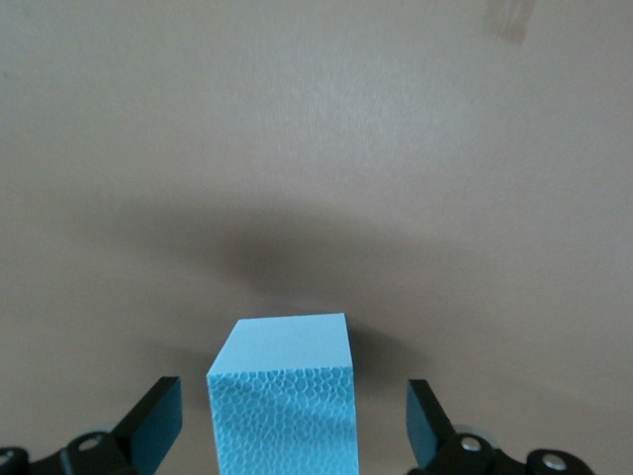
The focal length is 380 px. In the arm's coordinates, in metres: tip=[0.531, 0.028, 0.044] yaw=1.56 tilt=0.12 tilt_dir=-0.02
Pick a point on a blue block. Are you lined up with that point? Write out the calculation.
Blue block: at (280, 378)
Where the gripper would land: (295, 386)
Offset right in the picture ≈ -0.004 m
Offset up in the picture ≈ 0.016 m
Picture right, in the arm's axes = (cos(yaw), sin(yaw)) = (cos(1.56), sin(1.56)) = (0.011, 1.000)
Picture up, in the arm's axes = (-sin(yaw), cos(yaw)) = (-1.000, 0.011)
Move = offset right · picture right + offset up · picture up = -0.004 · (0.011, 1.000) + 0.016 · (-1.000, 0.011) = (-0.016, -0.004) m
New position = tip + move = (0.531, 0.028) + (-0.016, -0.004) = (0.515, 0.024) m
Length of the move = √((-0.016)² + (-0.004)²) = 0.016 m
Lined up (within 0.02 m)? 0.016 < 0.02, so yes
